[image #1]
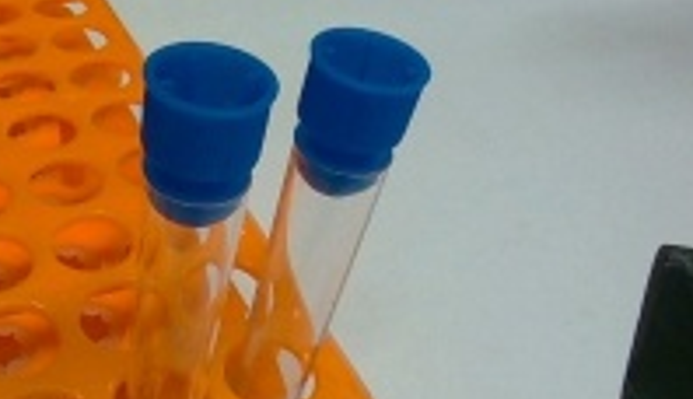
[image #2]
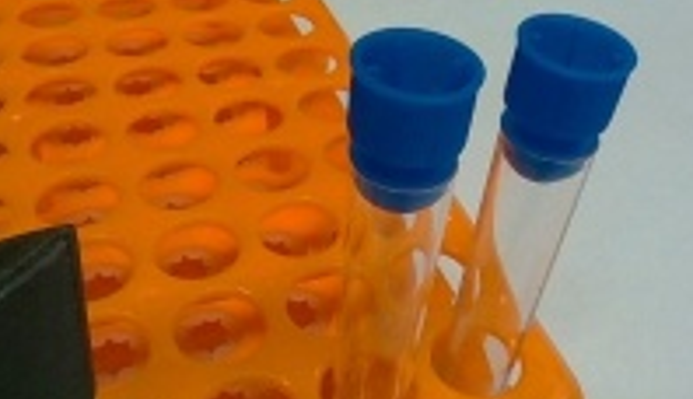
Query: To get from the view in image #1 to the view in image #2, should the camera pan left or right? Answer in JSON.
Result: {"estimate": "left"}
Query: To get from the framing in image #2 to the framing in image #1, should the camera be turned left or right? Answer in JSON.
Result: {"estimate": "right"}
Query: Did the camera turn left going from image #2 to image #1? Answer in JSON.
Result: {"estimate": "no"}
